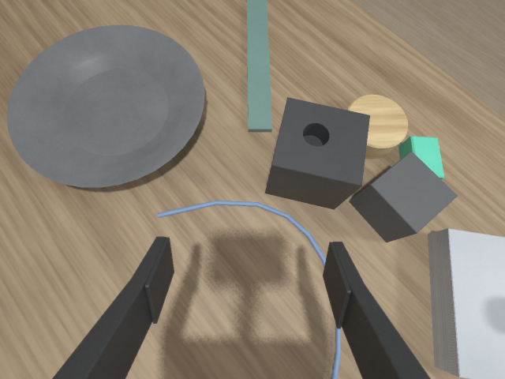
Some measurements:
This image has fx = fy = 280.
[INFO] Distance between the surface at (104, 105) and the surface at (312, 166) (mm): 226
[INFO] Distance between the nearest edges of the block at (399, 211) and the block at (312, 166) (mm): 13
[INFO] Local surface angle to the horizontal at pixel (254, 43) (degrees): 0
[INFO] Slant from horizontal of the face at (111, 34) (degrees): 31
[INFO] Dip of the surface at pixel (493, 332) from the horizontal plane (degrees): 0
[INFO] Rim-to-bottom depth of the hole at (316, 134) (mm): 19
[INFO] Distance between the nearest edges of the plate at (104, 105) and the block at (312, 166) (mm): 76
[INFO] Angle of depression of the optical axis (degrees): 71
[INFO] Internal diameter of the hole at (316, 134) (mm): 21
